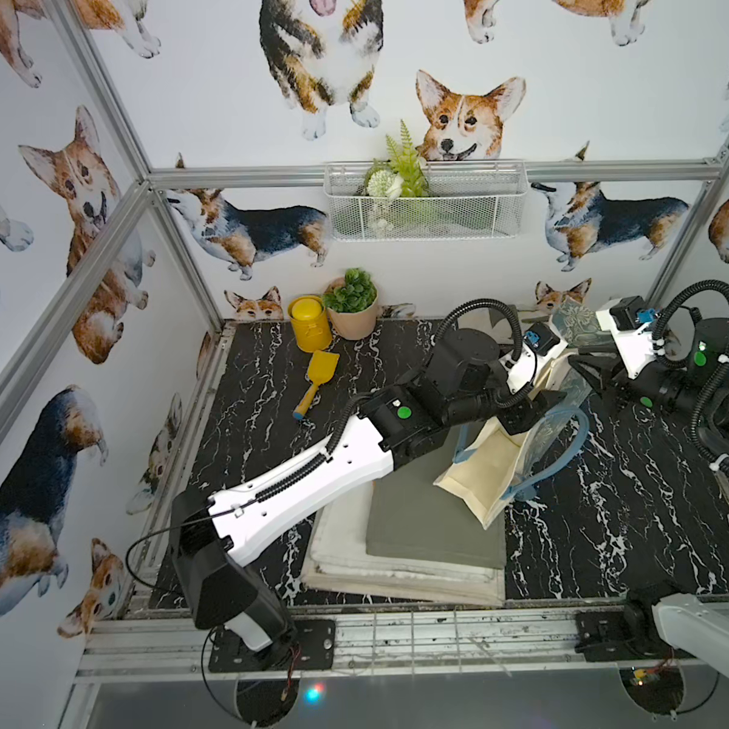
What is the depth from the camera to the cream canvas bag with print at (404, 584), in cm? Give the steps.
Physical size ≈ 35.6 cm
Edge pixels: (303, 576), (505, 593)
Size in pixels = √((505 - 303)² + (593 - 576)²) = 203 px
Focal length ≈ 450 px
Distance = focal length × physical size / size in pixels = 450 × 35.6 / 203 = 78.9 cm
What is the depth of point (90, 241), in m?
0.787
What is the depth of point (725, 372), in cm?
44.1
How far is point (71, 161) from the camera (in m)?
0.747
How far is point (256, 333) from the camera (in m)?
1.214
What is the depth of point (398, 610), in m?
0.808
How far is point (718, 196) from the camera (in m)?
0.979
